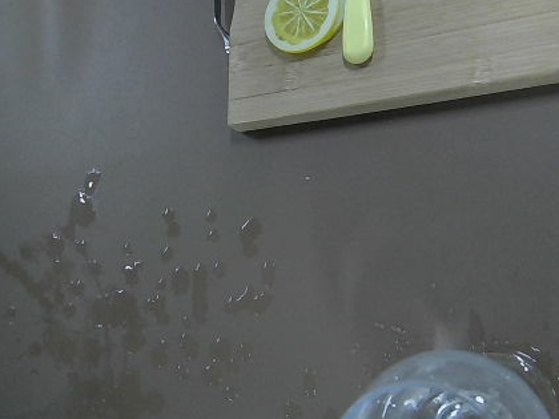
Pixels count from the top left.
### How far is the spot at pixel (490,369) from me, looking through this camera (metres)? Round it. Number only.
0.22

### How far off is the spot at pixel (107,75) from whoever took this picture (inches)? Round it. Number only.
21

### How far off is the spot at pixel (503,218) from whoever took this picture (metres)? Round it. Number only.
0.37

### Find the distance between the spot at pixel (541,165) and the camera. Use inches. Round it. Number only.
15

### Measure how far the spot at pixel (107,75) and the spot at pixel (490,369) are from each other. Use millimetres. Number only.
432

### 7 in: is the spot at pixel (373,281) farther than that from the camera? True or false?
true

